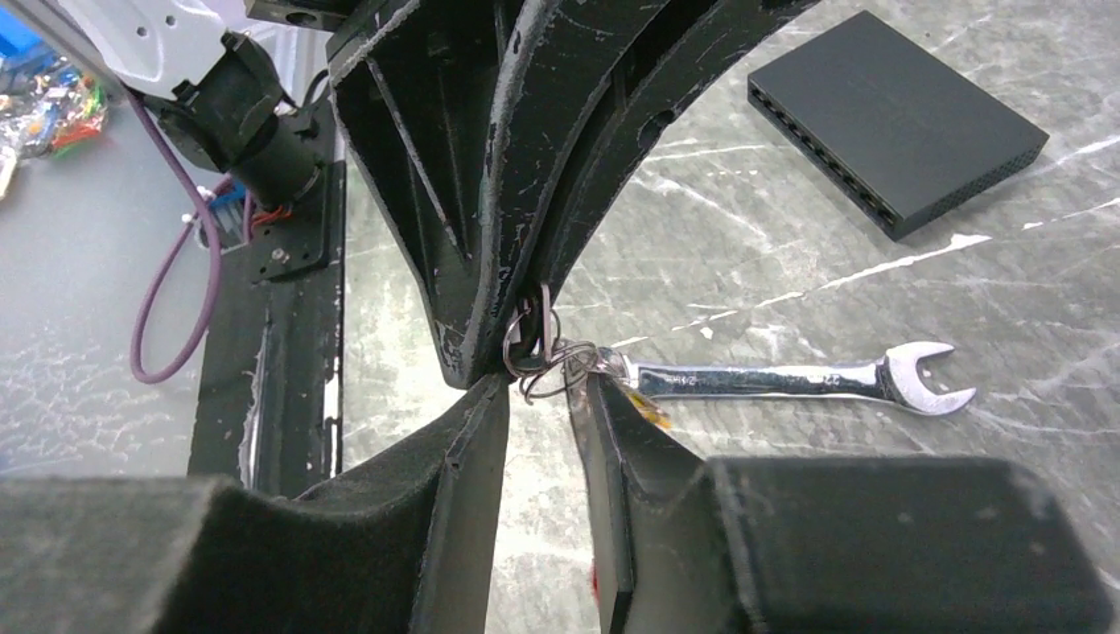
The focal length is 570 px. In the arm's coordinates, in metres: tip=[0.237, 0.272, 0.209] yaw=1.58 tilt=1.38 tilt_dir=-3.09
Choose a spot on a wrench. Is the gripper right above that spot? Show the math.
Wrench: pixel (884, 379)
Where the gripper would land: (548, 386)
Gap right in the image: about 0.136 m
Gap up in the image: about 0.065 m
Image right, in the arm's axes = (cos(yaw), sin(yaw)) = (cos(1.58), sin(1.58)) = (-0.009, 1.000)
Image up, in the arm's axes = (-sin(yaw), cos(yaw)) = (-1.000, -0.009)
Move = gap right * image right + gap up * image up = 0.136 * (-0.009, 1.000) + 0.065 * (-1.000, -0.009) = (-0.066, 0.135) m
Target = tip + move = (0.237, 0.272) + (-0.066, 0.135) = (0.171, 0.407) m
Distance to move = sqrt((-0.066)^2 + 0.135^2) = 0.150 m
Lined up (within 0.02 m)? 0.150 >= 0.02, so no
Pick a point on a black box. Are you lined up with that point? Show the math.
Black box: pixel (908, 135)
Where the gripper would land: (548, 386)
Gap right in the image: about 0.182 m
Gap up in the image: about 0.215 m
Image right, in the arm's axes = (cos(yaw), sin(yaw)) = (cos(1.58), sin(1.58)) = (-0.009, 1.000)
Image up, in the arm's axes = (-sin(yaw), cos(yaw)) = (-1.000, -0.009)
Move = gap right * image right + gap up * image up = 0.182 * (-0.009, 1.000) + 0.215 * (-1.000, -0.009) = (-0.217, 0.180) m
Target = tip + move = (0.237, 0.272) + (-0.217, 0.180) = (0.020, 0.452) m
Distance to move = sqrt((-0.217)^2 + 0.180^2) = 0.282 m
Lined up (within 0.02 m)? 0.282 >= 0.02, so no
